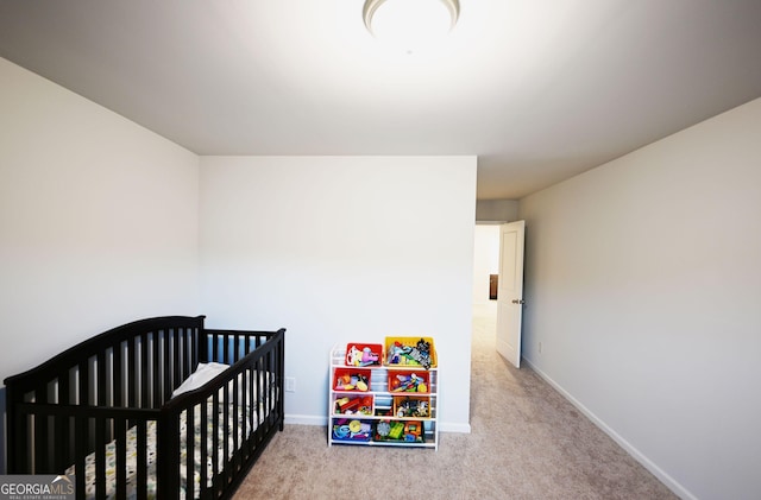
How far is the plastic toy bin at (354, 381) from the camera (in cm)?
228.9
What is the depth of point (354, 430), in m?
2.160
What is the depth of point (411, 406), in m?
2.189
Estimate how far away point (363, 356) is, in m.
2.264
